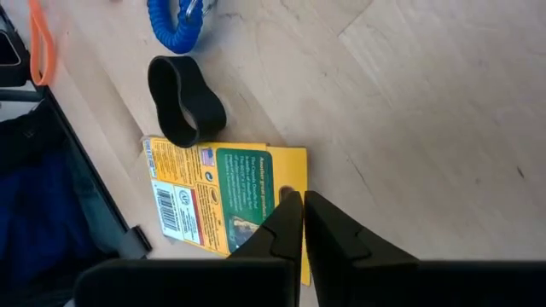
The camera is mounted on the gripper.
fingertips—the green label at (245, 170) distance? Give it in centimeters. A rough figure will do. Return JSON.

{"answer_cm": 4}

